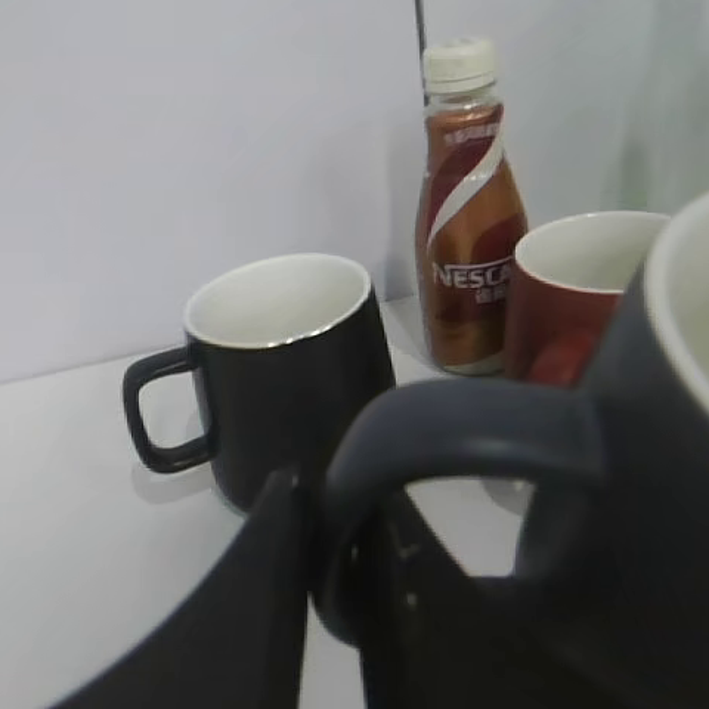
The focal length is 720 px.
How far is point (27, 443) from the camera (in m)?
0.389
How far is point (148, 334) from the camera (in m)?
0.454
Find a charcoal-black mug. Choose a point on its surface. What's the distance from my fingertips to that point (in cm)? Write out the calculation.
Where the fingertips would meet: pixel (332, 544), depth: about 12.0 cm
Charcoal-black mug: pixel (284, 353), depth: about 26.8 cm
Ahead = object depth - fingertip depth = 26.8 - 12.0 = 14.8 cm
Right of the fingertips: about -1.5 cm
Down from the fingertips: about -2.6 cm
Distance = sqrt(ahead^2 + right^2 + down^2) = sqrt(14.8^2 + (-1.5)^2 + (-2.6)^2) = 15.1 cm
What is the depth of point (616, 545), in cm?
8.1
